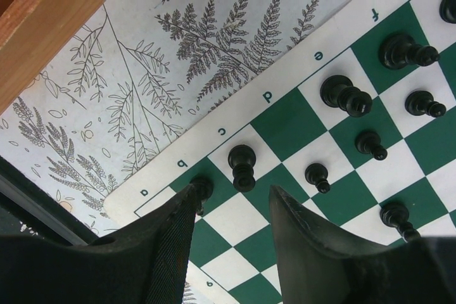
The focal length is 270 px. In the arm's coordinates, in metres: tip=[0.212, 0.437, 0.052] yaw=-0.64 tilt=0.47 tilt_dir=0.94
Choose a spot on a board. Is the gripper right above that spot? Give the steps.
Board: at (437, 174)
Where the gripper would land: (233, 177)
Error right in the picture ≈ 0.145 m
Error up in the picture ≈ -0.014 m
Picture right, in the arm's axes = (cos(yaw), sin(yaw)) = (cos(-0.64), sin(-0.64)) = (0.802, -0.597)
Picture up, in the arm's axes = (-sin(yaw), cos(yaw)) = (0.597, 0.802)
Move = error right × picture right + error up × picture up = 0.145 × (0.802, -0.597) + (-0.014) × (0.597, 0.802) = (0.108, -0.098) m
Target = tip + move = (0.212, 0.437) + (0.108, -0.098) = (0.320, 0.339) m
Length of the move = √(0.108² + (-0.098)²) = 0.146 m
Lined up (within 0.02 m)? 0.146 ≥ 0.02, so no
